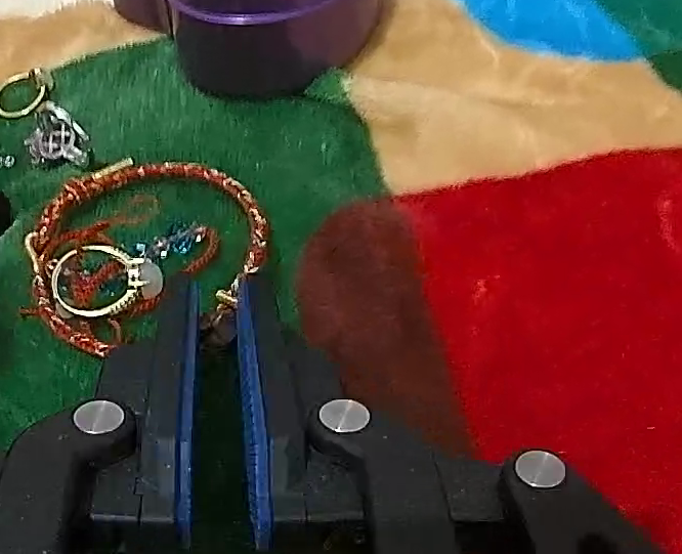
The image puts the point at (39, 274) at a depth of 0.143 m.
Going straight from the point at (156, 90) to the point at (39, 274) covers 0.070 m.
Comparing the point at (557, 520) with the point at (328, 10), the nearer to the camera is the point at (557, 520).
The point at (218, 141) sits 0.167 m from the camera.
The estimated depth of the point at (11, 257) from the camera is 0.146 m.
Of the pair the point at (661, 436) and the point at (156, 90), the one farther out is the point at (156, 90).
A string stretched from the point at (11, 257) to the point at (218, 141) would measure 0.064 m.
